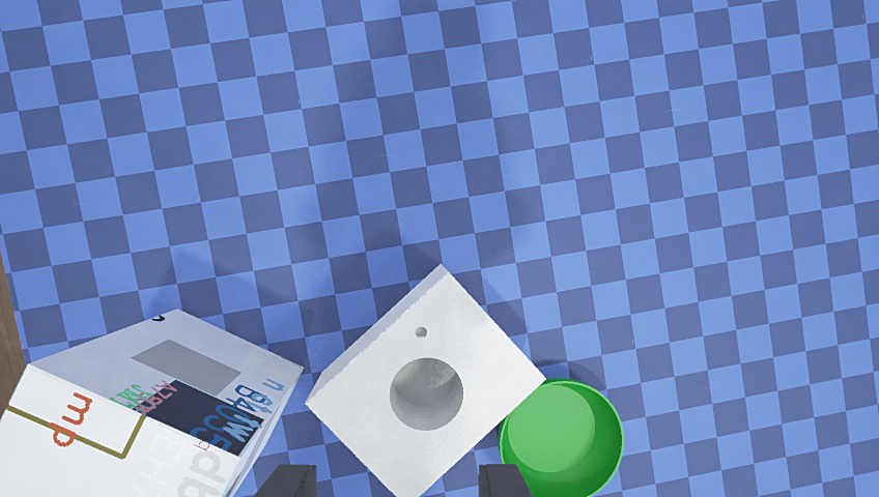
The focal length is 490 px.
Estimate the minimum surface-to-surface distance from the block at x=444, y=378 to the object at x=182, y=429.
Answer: About 10 mm
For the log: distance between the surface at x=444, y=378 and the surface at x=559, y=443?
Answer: About 79 mm
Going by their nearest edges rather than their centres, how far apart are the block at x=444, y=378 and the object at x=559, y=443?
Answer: About 10 mm
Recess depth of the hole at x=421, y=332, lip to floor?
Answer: About 4 mm
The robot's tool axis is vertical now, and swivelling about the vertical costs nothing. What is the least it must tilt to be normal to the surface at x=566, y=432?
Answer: About 0°
